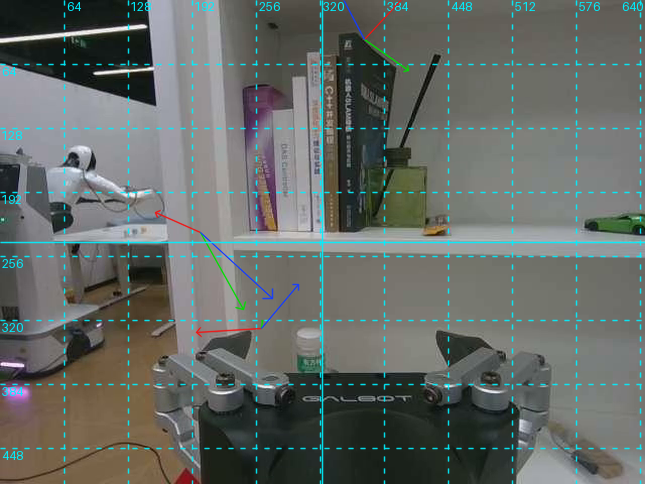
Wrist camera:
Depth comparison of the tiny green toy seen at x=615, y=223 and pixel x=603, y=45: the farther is pixel x=603, y=45.
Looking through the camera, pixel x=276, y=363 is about 0.72m away.
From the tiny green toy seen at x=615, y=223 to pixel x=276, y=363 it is 0.56m.
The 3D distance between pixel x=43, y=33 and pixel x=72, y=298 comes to 4.67m.
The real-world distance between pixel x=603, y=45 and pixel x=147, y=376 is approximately 2.50m.
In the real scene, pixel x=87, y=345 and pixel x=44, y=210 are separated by 0.93m, point to point.
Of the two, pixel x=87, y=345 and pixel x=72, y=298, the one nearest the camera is pixel x=87, y=345.
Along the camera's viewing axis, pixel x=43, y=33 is 5.79m out.
